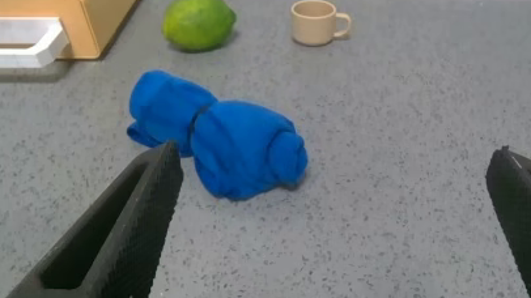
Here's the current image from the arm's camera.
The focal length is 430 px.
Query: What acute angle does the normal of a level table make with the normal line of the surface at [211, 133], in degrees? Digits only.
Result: 42
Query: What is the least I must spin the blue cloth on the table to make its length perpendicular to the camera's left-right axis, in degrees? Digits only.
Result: 48
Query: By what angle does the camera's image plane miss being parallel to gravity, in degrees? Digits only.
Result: 41
